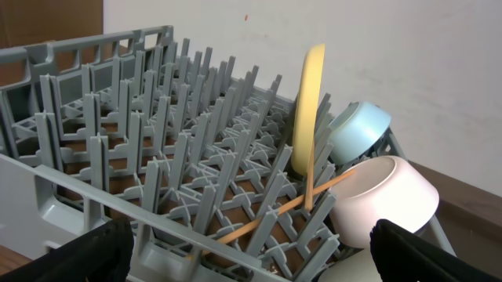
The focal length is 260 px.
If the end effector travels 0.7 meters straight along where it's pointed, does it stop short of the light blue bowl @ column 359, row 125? No
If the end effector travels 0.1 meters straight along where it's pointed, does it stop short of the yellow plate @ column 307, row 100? Yes
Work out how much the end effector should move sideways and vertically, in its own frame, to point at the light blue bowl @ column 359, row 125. 15.9 centimeters to the right, then 7.3 centimeters down
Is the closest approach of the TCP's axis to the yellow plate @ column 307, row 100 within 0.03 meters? No
